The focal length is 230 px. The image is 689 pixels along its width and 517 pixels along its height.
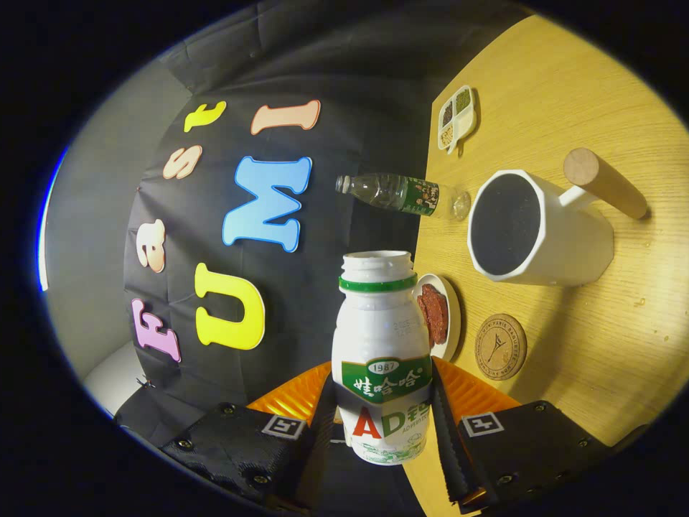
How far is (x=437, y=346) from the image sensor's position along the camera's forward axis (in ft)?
0.96

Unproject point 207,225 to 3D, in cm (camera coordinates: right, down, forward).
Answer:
(-49.0, -13.6, 72.6)

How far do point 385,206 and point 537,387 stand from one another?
311 millimetres

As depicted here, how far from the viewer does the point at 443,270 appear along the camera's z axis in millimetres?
369

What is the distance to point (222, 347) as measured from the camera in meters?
0.73

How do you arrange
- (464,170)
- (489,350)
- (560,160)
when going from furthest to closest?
(464,170) → (489,350) → (560,160)

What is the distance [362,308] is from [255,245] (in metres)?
0.68

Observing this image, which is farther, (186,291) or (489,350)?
(186,291)

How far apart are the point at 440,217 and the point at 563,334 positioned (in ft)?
0.88

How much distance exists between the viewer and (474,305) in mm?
255

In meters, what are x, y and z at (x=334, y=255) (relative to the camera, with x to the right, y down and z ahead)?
(-0.032, -0.009, 0.700)

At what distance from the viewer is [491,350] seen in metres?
0.19

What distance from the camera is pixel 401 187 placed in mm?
307

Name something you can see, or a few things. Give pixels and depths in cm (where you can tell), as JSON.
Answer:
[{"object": "coaster", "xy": [500, 346], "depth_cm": 18.1}, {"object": "water bottle", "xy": [402, 194]}, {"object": "cup", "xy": [532, 230]}, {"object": "wooden handle", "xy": [603, 183]}, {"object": "divided dish", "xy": [458, 118], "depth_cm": 35.7}, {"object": "worktop", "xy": [589, 345]}]

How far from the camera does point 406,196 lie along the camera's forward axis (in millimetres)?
309

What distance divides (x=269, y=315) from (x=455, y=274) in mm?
594

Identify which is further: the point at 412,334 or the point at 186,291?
the point at 186,291

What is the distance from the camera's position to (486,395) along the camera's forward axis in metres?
0.08
